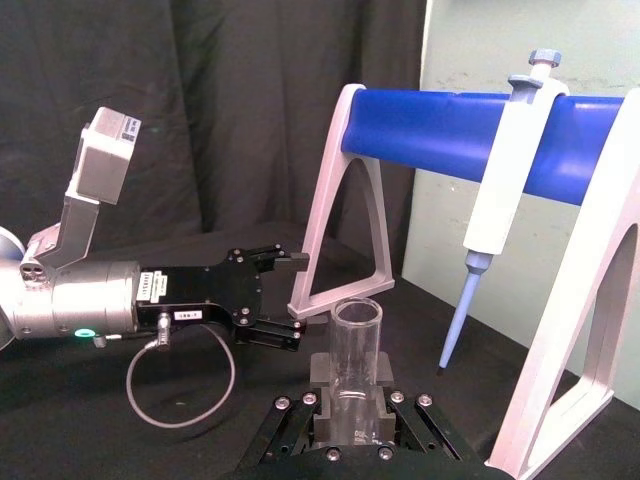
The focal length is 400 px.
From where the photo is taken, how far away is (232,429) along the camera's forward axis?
34.5 cm

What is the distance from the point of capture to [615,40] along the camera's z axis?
56.1 cm

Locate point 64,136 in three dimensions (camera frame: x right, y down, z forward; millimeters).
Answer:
(-394, -161, 603)

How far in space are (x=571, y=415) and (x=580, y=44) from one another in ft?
1.804

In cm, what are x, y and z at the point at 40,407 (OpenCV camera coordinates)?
(-25.7, 15.4, 36.0)

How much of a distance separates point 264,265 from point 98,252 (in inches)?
18.41

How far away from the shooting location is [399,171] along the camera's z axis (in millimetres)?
931

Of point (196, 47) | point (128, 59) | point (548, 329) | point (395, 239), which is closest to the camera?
point (548, 329)

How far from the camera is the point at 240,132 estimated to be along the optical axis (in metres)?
0.752

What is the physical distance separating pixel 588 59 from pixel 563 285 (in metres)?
0.523

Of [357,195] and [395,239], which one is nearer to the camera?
[357,195]

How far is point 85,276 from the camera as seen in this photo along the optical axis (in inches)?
11.49

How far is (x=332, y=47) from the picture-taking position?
2.496 feet

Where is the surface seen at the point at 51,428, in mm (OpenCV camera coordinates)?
(-233, 164, 340)

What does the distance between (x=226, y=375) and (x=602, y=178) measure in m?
0.363

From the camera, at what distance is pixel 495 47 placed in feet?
2.330

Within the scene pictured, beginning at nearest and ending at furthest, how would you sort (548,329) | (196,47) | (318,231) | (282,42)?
(548,329) → (318,231) → (196,47) → (282,42)

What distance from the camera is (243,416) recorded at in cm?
35.8

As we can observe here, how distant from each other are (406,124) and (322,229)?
164mm

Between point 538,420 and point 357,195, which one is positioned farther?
point 357,195

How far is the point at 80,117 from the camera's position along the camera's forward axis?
1.975 ft

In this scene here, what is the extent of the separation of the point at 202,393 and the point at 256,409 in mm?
58

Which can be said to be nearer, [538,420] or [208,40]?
[538,420]
